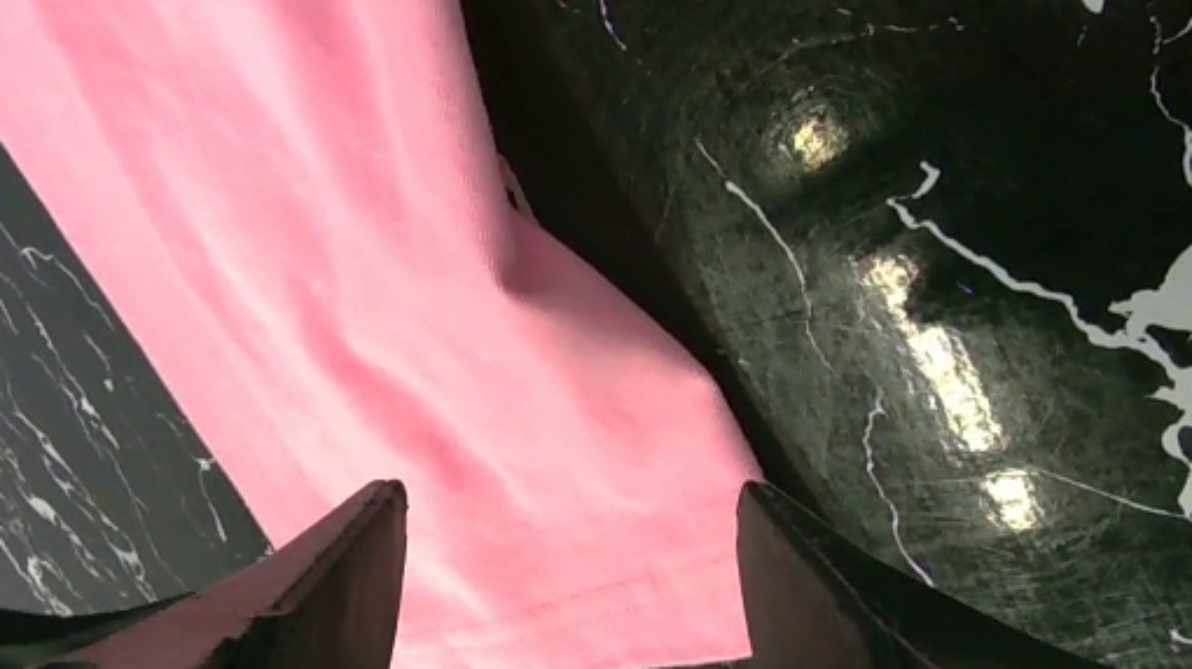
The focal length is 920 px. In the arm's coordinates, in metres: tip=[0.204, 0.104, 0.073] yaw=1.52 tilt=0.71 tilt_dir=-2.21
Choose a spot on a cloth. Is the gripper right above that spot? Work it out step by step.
Cloth: pixel (192, 12)
Spot straight below the gripper: (743, 360)
Gap right in the picture ≈ -0.146 m
Gap up in the picture ≈ 0.063 m
Picture right, in the arm's axes = (cos(yaw), sin(yaw)) = (cos(1.52), sin(1.52)) = (0.051, 0.999)
Picture up, in the arm's axes = (-sin(yaw), cos(yaw)) = (-0.999, 0.051)
Move = gap right × picture right + gap up × picture up = -0.146 × (0.051, 0.999) + 0.063 × (-0.999, 0.051) = (-0.070, -0.143) m
Goal = tip + move = (0.204, 0.104) + (-0.070, -0.143) = (0.134, -0.039) m
Length of the move = √((-0.070)² + (-0.143)²) = 0.159 m
Lined up (within 0.02 m)? 0.159 ≥ 0.02, so no
